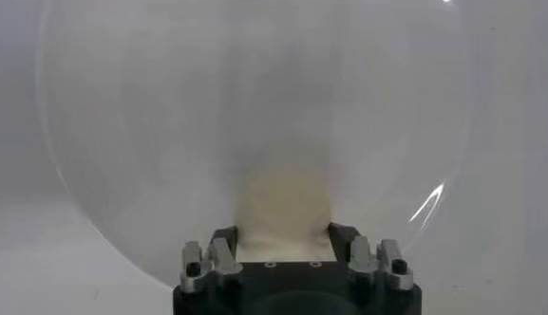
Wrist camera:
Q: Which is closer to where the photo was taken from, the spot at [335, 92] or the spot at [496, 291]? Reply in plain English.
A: The spot at [335, 92], I think.
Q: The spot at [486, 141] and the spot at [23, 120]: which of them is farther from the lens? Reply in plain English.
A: The spot at [486, 141], by depth.
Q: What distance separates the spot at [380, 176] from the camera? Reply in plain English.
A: 267 mm, roughly.
